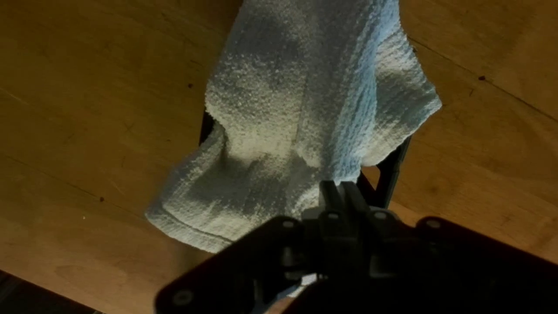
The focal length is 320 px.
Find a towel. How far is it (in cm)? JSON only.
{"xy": [320, 93], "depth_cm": 18.1}
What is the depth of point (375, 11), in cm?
16.6
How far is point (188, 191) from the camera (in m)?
0.204
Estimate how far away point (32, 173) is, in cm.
36.6
